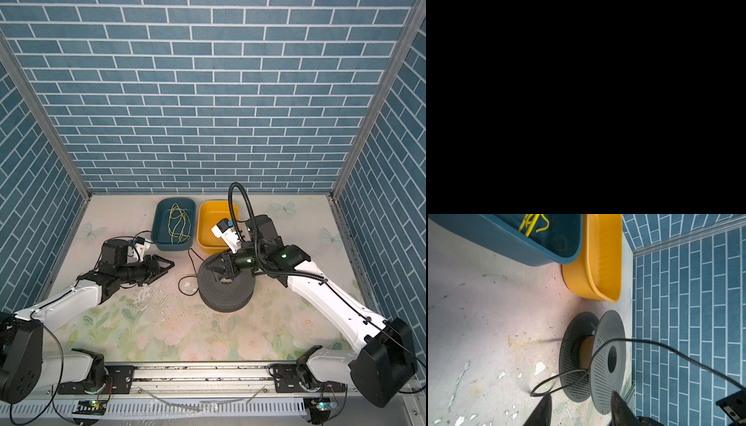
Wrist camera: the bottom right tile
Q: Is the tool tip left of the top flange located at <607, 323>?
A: Yes
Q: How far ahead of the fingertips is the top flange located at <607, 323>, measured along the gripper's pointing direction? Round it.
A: Roughly 16 cm
